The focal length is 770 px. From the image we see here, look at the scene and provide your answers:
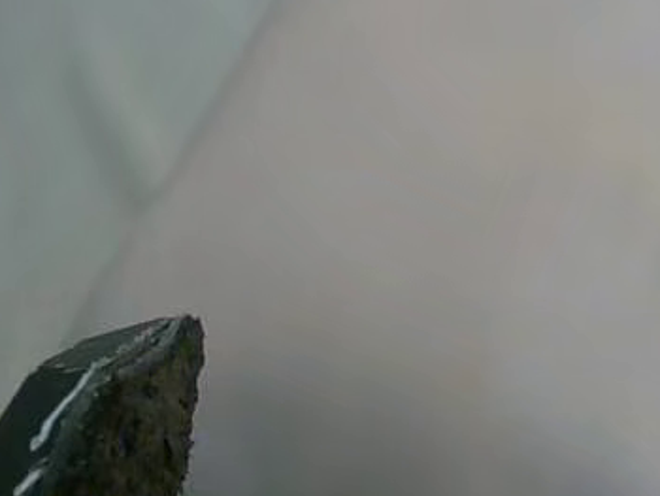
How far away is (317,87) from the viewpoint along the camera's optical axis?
12.28 inches

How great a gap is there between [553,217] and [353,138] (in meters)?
0.083

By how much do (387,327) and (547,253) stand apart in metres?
0.056

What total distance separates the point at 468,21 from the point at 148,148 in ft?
1.016

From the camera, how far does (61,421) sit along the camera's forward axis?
72 millimetres

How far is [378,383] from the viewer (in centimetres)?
24.8

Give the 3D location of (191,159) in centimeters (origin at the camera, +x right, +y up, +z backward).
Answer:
(-5.5, 3.6, -31.3)

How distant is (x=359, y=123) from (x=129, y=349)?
21.3cm

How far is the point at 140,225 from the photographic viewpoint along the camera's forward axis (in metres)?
0.305

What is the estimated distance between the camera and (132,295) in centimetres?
29.6

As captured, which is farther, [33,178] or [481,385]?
[33,178]

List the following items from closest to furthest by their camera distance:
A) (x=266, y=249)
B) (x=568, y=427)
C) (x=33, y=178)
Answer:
(x=568, y=427)
(x=266, y=249)
(x=33, y=178)

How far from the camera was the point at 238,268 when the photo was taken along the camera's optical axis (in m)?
0.276

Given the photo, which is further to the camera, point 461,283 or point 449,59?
point 449,59

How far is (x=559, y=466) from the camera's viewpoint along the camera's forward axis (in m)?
0.223

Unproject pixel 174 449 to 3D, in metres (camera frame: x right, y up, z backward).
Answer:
(-0.020, -0.026, -0.098)

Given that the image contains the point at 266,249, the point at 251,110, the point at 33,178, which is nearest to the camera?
the point at 266,249

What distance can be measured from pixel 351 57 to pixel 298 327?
0.122 meters

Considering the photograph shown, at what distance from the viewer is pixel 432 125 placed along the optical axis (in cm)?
27.9

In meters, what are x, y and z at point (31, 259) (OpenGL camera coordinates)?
(-0.200, -0.008, -0.524)

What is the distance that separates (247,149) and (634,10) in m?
0.165

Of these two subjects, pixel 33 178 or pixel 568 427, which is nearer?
pixel 568 427

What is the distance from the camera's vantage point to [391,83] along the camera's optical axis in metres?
0.301
